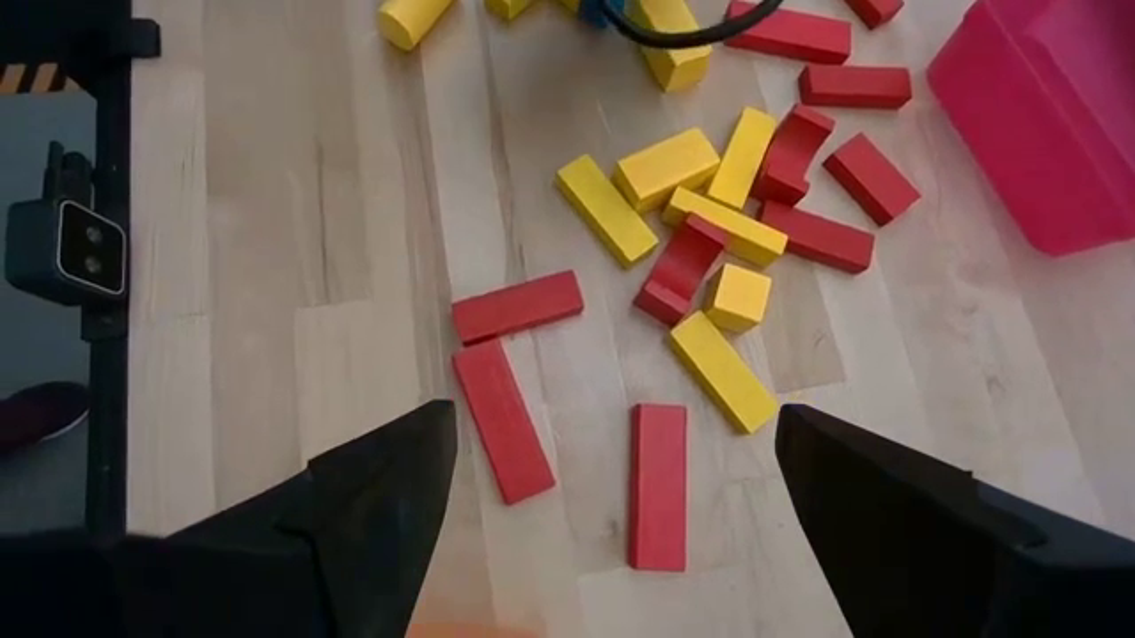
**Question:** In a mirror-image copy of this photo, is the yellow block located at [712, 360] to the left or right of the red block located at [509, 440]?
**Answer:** left

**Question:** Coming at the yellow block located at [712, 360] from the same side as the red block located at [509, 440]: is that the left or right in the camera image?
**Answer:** left

